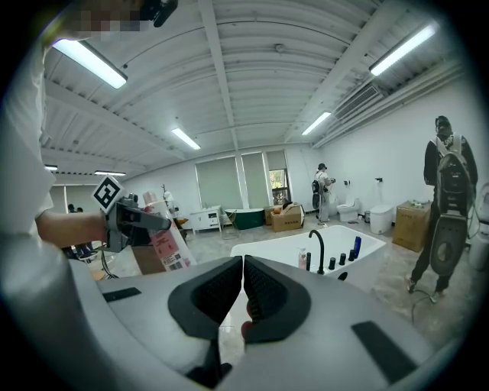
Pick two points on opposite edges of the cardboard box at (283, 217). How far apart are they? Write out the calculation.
Real size ≈ 81.4 cm
Endpoints: (271, 219), (301, 216)
Size in pixels = √((301 - 271)² + (219 - 216)²) = 30 px
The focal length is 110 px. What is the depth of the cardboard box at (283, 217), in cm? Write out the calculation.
Distance = focal length · real size / size in pixels = 110 · 81.4 / 30 = 298.5 cm
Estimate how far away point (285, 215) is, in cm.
295.4
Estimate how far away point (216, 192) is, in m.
4.266
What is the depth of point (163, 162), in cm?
382.4
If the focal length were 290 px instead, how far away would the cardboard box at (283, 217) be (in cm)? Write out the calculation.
Distance = focal length · real size / size in pixels = 290 · 81.4 / 30 = 786.9 cm
